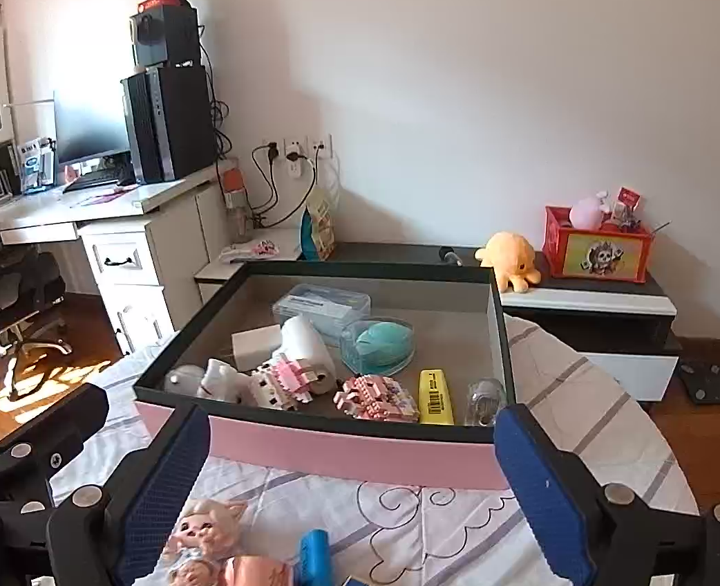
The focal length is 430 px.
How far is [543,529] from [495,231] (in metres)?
1.409

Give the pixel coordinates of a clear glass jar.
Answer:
[486, 402]

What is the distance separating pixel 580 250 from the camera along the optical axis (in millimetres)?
1147

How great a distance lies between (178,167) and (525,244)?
1071mm

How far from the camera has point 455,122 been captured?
1269 millimetres

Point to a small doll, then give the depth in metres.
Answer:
(202, 544), 0.193 metres

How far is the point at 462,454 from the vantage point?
0.812 ft

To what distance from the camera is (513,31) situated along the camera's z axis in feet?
3.575

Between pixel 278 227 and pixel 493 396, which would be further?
pixel 278 227

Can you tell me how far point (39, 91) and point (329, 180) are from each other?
5.370 feet

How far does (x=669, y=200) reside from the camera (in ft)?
3.876

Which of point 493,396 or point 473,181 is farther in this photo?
point 473,181

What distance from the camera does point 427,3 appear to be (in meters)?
1.110

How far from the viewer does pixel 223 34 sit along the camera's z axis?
4.182 feet

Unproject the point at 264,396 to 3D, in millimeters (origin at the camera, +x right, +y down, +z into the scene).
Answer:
(-72, 78, 311)

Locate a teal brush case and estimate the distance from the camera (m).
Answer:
(379, 343), 0.371 m

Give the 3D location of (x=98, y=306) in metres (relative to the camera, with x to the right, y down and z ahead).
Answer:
(-1.433, 0.069, 2.024)

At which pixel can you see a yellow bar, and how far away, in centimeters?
(435, 396), 32.4 centimeters

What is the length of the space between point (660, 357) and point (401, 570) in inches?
46.91

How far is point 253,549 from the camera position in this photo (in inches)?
8.95

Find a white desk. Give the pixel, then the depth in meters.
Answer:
[102,232], 1.087 meters

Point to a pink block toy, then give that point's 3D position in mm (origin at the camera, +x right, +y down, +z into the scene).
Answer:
(289, 378), at (-53, 63, 310)
